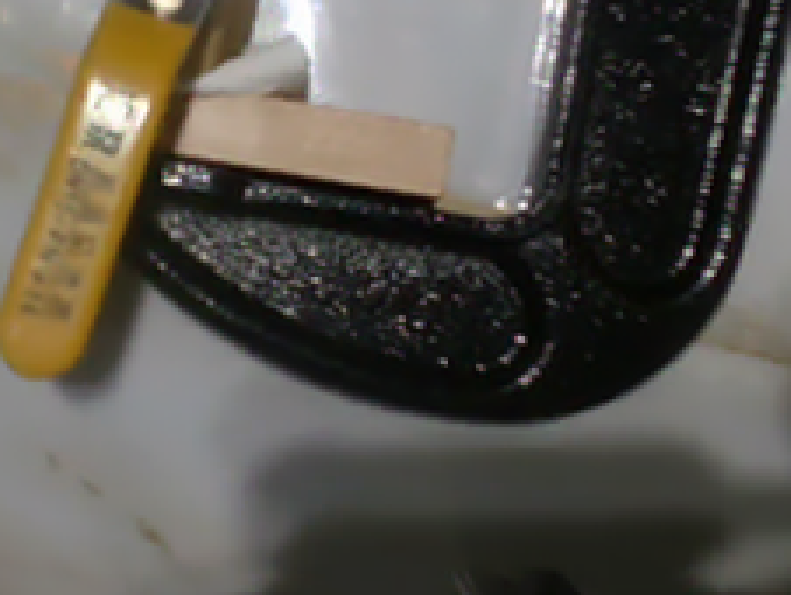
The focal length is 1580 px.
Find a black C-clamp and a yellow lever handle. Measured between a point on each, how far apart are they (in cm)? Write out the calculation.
Black C-clamp: pixel (698, 29), depth ≈ 32.5 cm
Yellow lever handle: pixel (96, 194), depth ≈ 27.6 cm
Offset in the image plane ≈ 12.4 cm
Depth offset = 32.5 − 27.6 = 4.9 cm
Straight-line distance = √(offset in the image plane² + depth offset²) = √(12.4² + 4.9²) = 13.3 cm
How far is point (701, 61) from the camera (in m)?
0.33
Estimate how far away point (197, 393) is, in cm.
34.1
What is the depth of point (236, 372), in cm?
34.1
